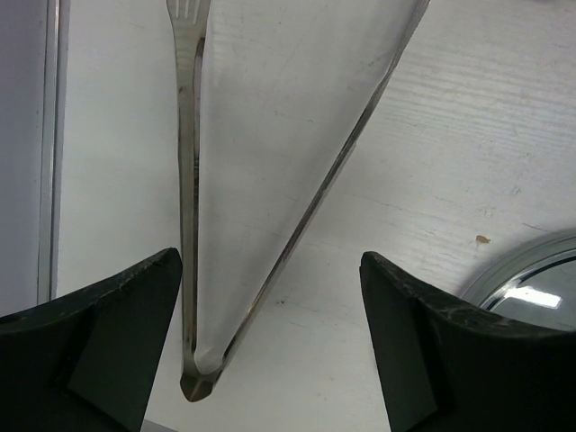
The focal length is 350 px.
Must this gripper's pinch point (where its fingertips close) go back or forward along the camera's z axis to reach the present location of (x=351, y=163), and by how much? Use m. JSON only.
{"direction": "forward", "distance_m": 0.041}

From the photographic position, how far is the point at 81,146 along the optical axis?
8.58 inches

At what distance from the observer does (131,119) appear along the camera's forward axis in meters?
0.207

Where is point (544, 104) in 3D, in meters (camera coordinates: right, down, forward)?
(0.125, -0.054, 0.166)

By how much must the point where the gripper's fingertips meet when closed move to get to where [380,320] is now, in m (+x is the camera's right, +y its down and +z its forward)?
(0.039, 0.017, -0.031)

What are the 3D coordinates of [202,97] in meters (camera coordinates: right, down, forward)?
(-0.043, -0.067, 0.195)

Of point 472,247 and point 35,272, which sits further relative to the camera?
point 35,272

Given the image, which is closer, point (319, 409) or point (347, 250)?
point (347, 250)

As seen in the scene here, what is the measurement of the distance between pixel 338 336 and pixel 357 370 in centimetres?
2.7

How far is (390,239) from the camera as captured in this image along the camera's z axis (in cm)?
19.7

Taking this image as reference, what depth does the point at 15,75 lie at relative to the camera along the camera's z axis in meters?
0.217

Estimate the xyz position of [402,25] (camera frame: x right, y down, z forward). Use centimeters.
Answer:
(5.8, -9.3, 16.8)

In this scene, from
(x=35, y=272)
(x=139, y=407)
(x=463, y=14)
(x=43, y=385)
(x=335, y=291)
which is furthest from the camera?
(x=35, y=272)

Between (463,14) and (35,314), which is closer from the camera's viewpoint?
(35,314)

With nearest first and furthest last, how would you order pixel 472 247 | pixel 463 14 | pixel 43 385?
1. pixel 43 385
2. pixel 463 14
3. pixel 472 247

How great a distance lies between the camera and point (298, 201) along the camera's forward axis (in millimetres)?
201

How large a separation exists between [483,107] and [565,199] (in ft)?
0.205

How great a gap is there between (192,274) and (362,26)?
16.9cm

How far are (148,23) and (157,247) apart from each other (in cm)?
13.0

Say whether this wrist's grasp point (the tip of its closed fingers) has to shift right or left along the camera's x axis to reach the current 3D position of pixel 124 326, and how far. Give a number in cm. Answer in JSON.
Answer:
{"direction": "left", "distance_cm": 3.9}

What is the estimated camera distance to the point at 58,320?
7.5cm

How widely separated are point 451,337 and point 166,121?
0.606 feet

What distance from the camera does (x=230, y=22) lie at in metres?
0.182

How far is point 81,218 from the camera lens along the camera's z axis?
0.233 m

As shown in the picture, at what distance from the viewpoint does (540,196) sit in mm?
177

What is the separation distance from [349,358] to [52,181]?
8.98 inches

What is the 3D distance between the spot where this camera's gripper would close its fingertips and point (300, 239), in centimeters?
6.0
